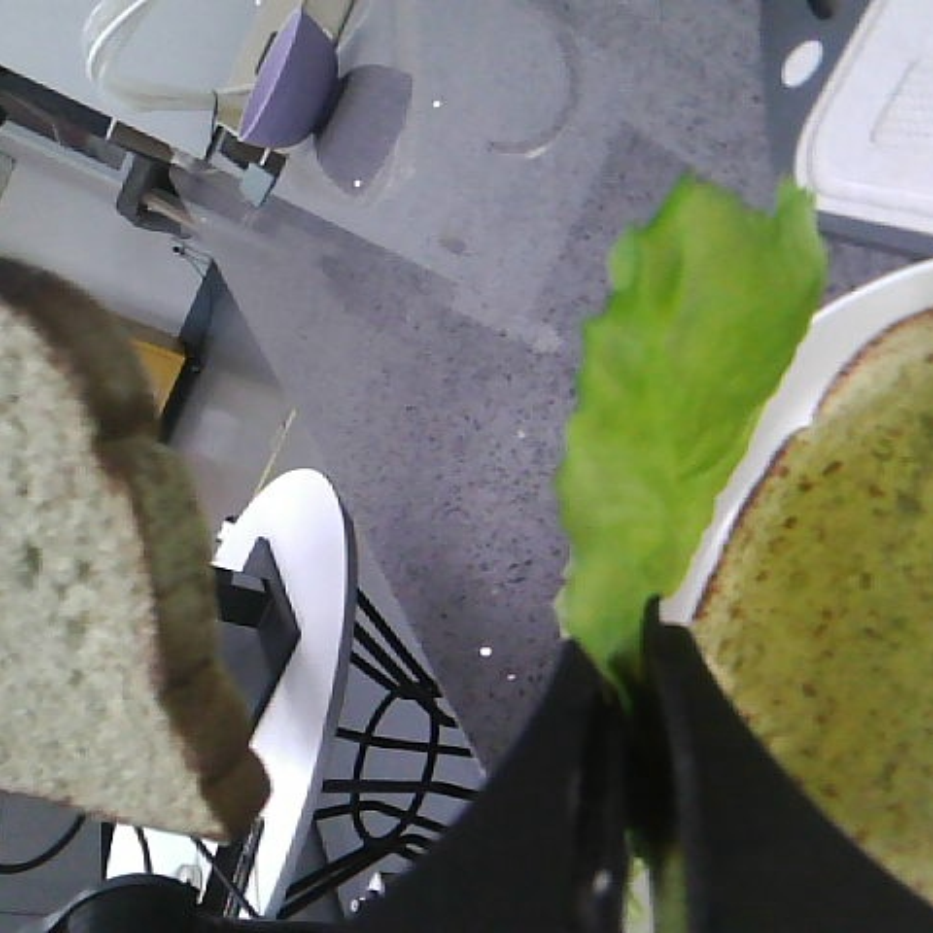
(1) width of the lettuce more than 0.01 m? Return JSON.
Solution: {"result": true}
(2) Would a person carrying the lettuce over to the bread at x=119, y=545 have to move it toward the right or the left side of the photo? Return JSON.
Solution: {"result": "left"}
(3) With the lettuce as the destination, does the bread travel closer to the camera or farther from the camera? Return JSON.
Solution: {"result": "closer"}
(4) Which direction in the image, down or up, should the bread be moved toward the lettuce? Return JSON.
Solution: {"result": "up"}
